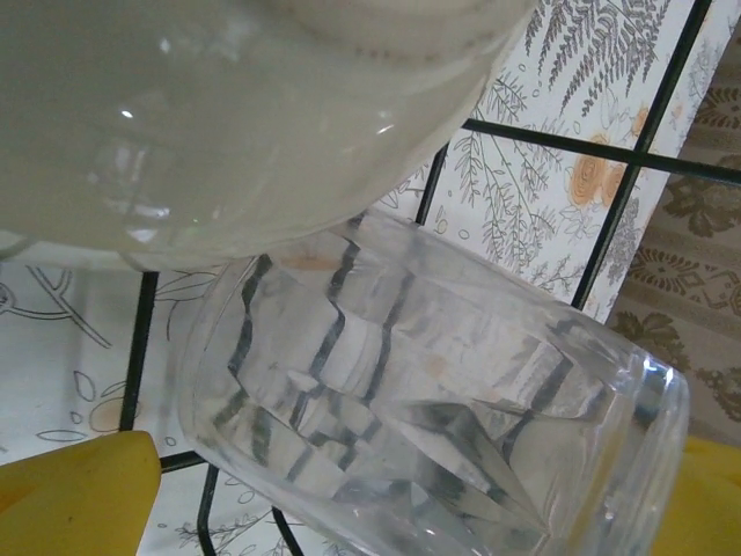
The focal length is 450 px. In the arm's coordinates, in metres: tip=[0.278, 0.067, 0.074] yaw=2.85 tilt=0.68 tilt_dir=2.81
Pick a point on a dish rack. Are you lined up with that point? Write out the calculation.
Dish rack: at (637, 159)
Spot straight below the gripper: (240, 320)
Offset right in the image ≈ 0.097 m
Offset up in the image ≈ 0.046 m
Image right, in the arm's axes = (cos(yaw), sin(yaw)) = (cos(2.85), sin(2.85)) = (-0.958, 0.287)
Image up, in the arm's axes = (-sin(yaw), cos(yaw)) = (-0.287, -0.958)
Move = offset right * image right + offset up * image up = 0.097 * (-0.958, 0.287) + 0.046 * (-0.287, -0.958) = (-0.106, -0.016) m
New position = tip + move = (0.278, 0.067) + (-0.106, -0.016) = (0.172, 0.051) m
Distance to move = sqrt((-0.106)^2 + (-0.016)^2) = 0.107 m
Lined up (within 0.02 m)? 0.107 >= 0.02, so no
